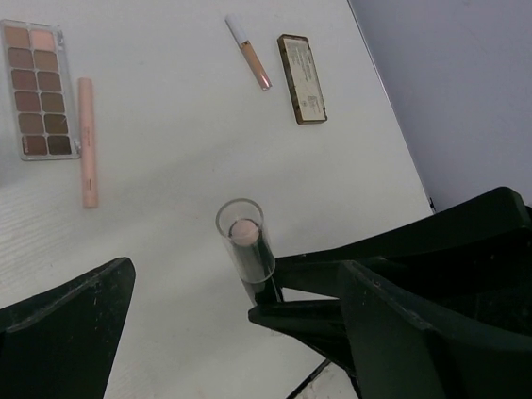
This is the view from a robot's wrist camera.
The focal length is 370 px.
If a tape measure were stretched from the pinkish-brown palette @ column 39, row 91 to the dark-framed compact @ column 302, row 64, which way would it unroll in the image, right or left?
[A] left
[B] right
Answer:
B
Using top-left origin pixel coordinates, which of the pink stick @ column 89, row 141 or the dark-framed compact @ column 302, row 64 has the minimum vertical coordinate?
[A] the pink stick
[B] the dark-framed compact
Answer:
B
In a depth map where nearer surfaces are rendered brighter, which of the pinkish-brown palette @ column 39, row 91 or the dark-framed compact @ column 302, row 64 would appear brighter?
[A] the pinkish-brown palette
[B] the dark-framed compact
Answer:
A
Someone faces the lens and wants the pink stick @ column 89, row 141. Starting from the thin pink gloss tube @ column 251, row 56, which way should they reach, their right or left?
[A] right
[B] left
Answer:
A
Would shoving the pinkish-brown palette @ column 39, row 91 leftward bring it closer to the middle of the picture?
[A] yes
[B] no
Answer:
B
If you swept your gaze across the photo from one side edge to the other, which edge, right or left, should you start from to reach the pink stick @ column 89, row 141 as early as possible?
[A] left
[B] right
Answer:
A
